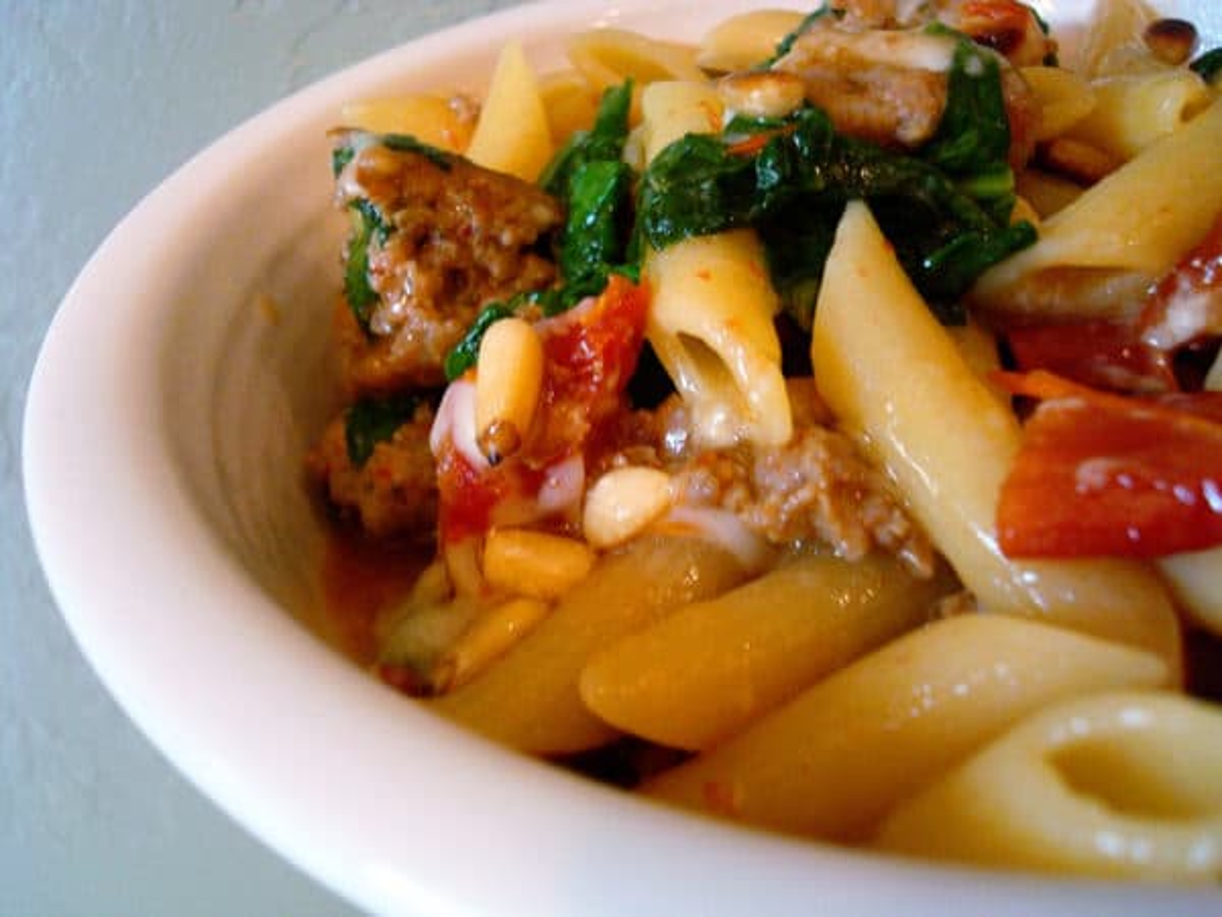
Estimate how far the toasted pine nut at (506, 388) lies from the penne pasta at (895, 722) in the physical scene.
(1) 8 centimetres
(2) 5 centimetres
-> 2
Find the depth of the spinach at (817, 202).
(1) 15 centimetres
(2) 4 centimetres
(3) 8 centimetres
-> 1
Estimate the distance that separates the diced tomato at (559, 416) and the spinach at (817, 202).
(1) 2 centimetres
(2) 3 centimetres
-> 2
